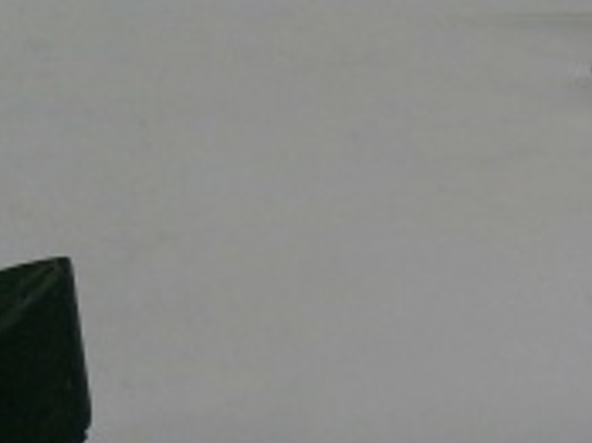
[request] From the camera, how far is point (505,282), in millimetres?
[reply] About 226 millimetres from the camera.
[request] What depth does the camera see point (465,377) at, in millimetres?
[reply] The camera is 197 millimetres from point (465,377).
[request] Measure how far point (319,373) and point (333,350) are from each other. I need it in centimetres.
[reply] ~0.9 centimetres
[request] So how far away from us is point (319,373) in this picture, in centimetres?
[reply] The depth is 19.4 centimetres.
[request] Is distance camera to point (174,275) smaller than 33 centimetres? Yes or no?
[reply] Yes.
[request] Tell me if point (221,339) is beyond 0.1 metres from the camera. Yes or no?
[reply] Yes.
